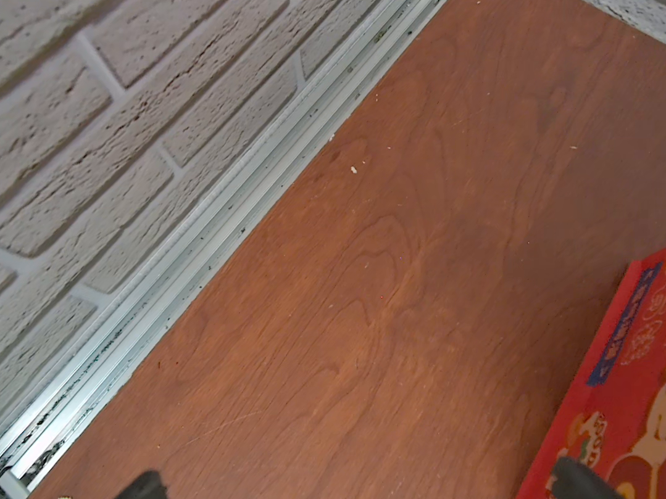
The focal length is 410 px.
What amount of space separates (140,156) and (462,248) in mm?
256

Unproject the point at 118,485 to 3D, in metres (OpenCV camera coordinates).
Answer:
(-0.147, 0.154, 0.305)

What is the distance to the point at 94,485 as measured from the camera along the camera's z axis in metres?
0.306

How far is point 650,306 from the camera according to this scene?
0.848ft

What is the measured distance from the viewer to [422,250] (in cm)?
34.2

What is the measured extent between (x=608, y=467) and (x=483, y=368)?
112mm

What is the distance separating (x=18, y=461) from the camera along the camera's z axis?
1.111 ft

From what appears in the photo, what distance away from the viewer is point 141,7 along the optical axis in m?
0.247

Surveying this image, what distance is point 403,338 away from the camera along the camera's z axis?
1.053 feet

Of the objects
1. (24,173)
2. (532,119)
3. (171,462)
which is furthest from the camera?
(532,119)

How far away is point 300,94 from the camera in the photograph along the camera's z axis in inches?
17.33

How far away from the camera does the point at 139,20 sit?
251 mm

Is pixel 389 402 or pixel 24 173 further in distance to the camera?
pixel 389 402

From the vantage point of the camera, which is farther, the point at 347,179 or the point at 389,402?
the point at 347,179

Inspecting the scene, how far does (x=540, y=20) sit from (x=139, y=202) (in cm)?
41.6

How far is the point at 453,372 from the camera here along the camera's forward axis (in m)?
0.310

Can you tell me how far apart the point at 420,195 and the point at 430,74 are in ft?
0.405

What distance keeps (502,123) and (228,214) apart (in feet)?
0.873

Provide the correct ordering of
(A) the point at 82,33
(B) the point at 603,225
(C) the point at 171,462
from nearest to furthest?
(A) the point at 82,33
(C) the point at 171,462
(B) the point at 603,225

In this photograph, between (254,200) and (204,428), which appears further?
(254,200)

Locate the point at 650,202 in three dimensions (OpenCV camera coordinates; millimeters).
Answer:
(280, -39, 340)

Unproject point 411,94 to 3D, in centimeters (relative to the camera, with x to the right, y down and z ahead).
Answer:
(7.7, -14.0, 39.0)

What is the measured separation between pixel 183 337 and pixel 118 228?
9.5cm
